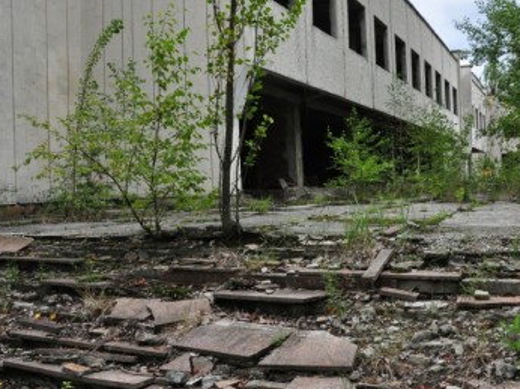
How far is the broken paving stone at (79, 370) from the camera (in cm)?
238.9
